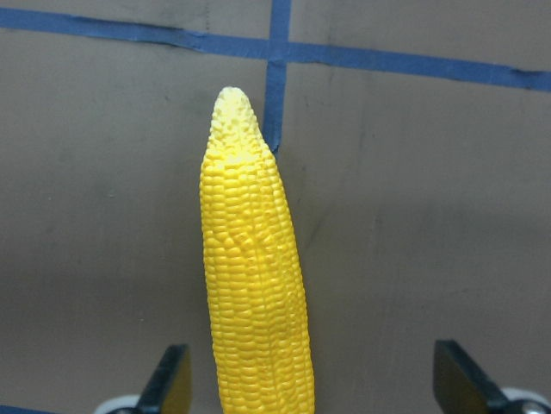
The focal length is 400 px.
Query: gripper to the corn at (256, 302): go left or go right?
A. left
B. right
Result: A
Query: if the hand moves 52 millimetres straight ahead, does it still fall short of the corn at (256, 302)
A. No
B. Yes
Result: A
